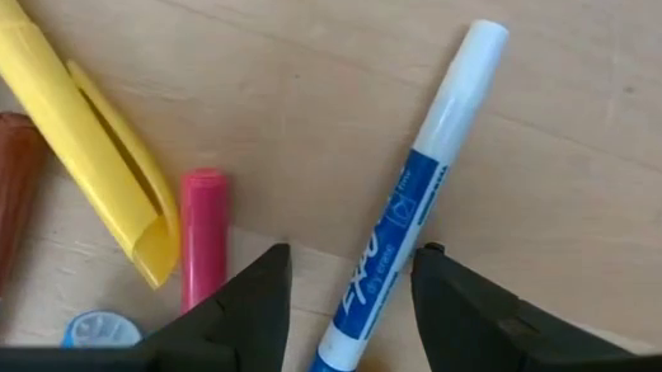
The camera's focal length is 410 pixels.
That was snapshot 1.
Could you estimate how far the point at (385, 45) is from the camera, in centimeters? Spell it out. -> ten centimetres
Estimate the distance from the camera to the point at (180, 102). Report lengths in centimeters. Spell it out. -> ten centimetres
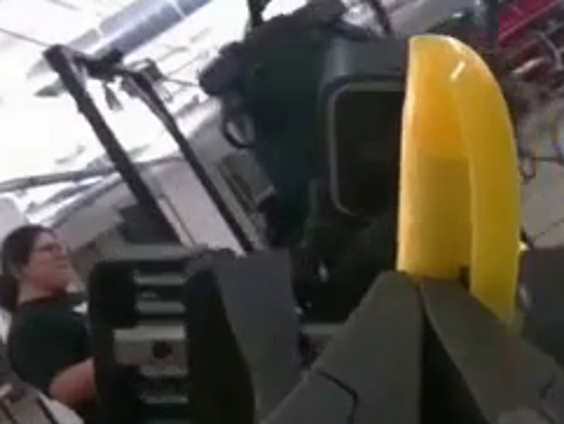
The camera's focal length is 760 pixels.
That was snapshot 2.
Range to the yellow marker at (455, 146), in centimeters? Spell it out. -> eleven centimetres
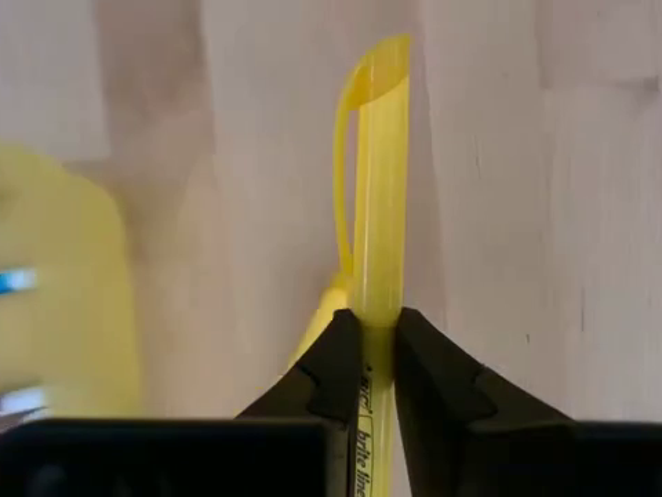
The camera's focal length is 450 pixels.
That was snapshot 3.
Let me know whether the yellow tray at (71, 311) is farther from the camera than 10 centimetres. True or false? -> true
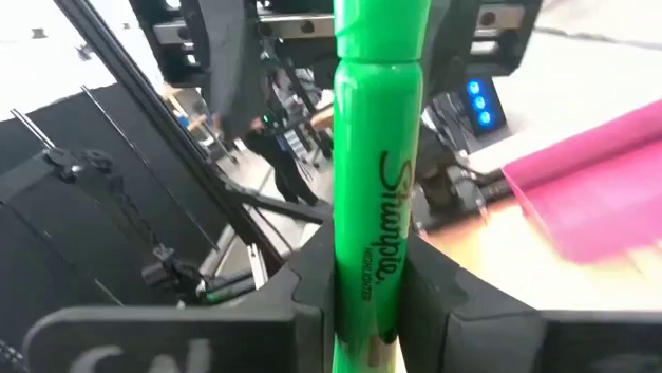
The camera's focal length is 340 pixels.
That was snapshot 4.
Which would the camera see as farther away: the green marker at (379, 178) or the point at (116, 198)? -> the point at (116, 198)
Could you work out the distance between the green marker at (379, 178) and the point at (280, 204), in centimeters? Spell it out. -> fifty-eight centimetres
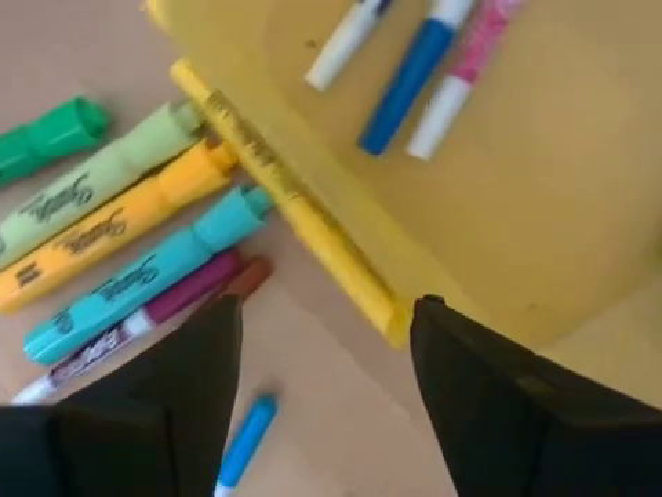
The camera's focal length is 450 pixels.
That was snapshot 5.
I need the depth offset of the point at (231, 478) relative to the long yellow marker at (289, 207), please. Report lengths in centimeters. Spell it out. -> three centimetres
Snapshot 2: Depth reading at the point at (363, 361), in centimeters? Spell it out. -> eight centimetres
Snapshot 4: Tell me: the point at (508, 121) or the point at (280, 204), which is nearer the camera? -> the point at (280, 204)
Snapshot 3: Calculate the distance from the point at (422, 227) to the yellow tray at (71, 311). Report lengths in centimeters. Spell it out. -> sixteen centimetres
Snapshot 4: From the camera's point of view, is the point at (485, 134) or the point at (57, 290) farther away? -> the point at (485, 134)
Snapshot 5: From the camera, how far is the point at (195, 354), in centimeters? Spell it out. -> seven centimetres
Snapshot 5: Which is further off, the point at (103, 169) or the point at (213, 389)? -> the point at (103, 169)
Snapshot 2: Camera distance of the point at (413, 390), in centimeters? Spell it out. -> seven centimetres
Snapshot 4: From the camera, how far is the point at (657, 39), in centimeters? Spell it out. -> two hundred forty centimetres
